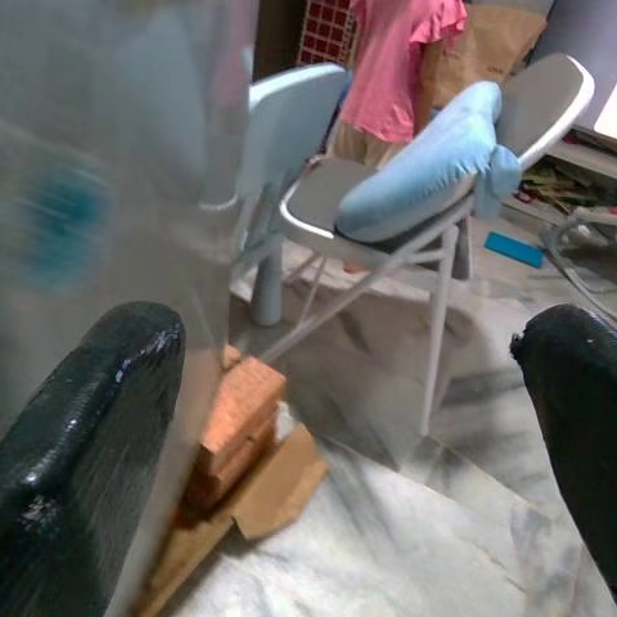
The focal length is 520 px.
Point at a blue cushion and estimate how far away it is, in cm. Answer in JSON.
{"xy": [411, 189], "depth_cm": 78.0}
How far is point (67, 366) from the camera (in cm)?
7.3
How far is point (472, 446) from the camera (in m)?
1.102
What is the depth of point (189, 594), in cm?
78.3
